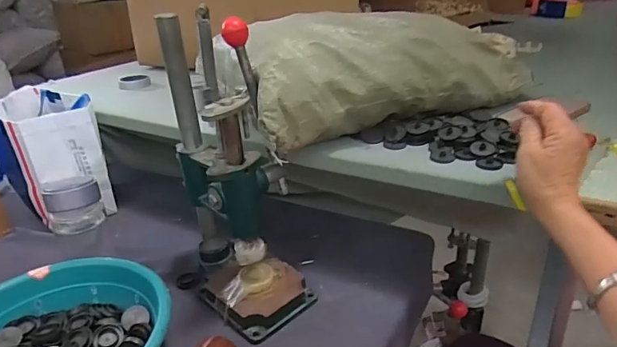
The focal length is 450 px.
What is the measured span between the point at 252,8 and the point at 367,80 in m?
0.486

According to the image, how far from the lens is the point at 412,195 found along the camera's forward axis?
806mm

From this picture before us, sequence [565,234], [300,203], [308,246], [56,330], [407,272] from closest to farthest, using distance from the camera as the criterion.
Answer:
[565,234], [56,330], [407,272], [308,246], [300,203]

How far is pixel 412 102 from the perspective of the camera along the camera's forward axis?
68.2 cm

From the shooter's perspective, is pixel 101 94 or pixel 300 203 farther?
pixel 101 94

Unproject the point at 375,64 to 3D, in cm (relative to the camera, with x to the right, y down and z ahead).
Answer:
(9.5, -15.4, 64.6)

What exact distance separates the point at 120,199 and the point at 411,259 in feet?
2.091

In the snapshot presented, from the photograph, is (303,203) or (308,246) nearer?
(308,246)

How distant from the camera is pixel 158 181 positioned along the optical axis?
43.29 inches

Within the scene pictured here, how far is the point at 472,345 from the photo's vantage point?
0.840 meters

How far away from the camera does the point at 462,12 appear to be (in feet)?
6.241

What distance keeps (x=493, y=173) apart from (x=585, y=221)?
163 mm

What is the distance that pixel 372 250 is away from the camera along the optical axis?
71.4 cm

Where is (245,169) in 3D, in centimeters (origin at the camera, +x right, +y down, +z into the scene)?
(-7.5, -0.5, 54.6)

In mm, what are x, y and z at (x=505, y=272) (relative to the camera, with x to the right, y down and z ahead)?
(545, 273, 1245)

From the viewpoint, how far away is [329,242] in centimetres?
76.2

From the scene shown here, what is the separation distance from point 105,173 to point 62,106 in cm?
20.1

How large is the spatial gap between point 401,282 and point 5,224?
75.1 centimetres

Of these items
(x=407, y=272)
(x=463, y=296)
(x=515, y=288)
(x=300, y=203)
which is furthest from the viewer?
(x=515, y=288)

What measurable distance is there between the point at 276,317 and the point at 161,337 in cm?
15.1

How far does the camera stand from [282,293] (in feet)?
2.054

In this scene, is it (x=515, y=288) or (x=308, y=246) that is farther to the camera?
(x=515, y=288)

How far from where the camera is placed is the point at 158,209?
95.1cm
